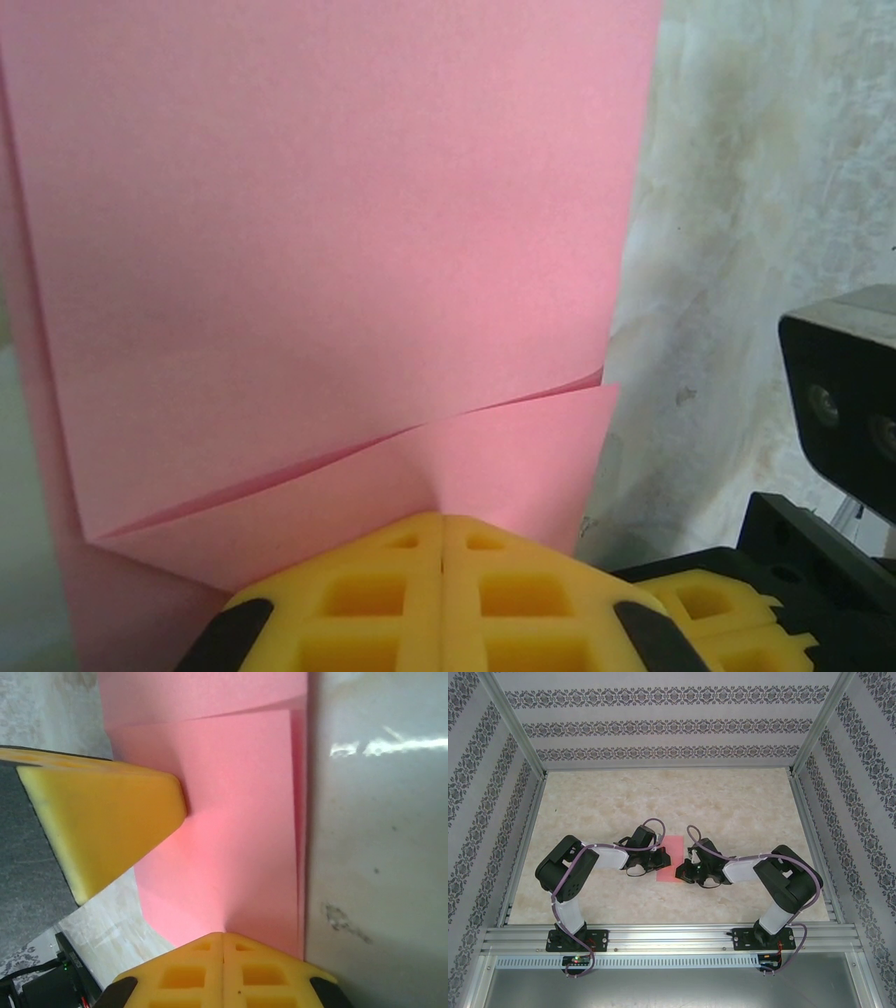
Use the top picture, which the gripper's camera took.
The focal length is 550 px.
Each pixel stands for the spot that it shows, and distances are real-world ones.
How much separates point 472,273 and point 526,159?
0.070 feet

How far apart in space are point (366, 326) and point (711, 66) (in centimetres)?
10.8

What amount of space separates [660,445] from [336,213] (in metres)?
0.125

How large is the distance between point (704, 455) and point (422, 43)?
16.4 cm

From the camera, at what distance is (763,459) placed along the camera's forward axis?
24.2 centimetres

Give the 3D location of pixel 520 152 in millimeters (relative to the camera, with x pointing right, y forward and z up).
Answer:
(13, 88, 30)

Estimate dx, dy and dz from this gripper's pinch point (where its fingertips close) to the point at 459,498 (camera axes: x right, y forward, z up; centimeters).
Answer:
(0.3, 0.2, 0.7)

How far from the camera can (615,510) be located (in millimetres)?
144

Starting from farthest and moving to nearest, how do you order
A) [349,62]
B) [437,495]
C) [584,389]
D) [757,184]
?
[757,184] > [584,389] > [437,495] > [349,62]

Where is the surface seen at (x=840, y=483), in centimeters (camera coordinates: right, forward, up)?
(8.8, 11.9, -3.1)

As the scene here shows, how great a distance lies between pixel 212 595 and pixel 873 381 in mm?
115

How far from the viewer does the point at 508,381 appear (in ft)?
0.326

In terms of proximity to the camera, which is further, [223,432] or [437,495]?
[437,495]

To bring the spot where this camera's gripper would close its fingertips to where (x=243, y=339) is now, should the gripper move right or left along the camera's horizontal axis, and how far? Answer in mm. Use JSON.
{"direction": "left", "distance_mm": 23}

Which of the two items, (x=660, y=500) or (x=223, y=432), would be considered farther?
(x=660, y=500)

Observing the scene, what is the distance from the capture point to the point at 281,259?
65 mm

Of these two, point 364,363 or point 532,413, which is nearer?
point 364,363

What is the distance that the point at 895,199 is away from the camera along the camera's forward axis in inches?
12.40

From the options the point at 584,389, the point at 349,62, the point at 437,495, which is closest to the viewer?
the point at 349,62

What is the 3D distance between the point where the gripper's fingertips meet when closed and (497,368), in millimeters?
31

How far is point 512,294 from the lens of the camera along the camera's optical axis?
0.311 ft

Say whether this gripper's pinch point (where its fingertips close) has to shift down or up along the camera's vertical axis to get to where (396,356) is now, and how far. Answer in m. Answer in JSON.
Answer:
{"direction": "up", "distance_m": 0.032}

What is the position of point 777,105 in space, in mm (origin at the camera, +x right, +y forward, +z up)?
(99, 159, 69)

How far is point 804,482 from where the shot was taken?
0.320m

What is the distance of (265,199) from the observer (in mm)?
62

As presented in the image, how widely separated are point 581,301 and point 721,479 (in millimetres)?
135

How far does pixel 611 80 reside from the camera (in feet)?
0.329
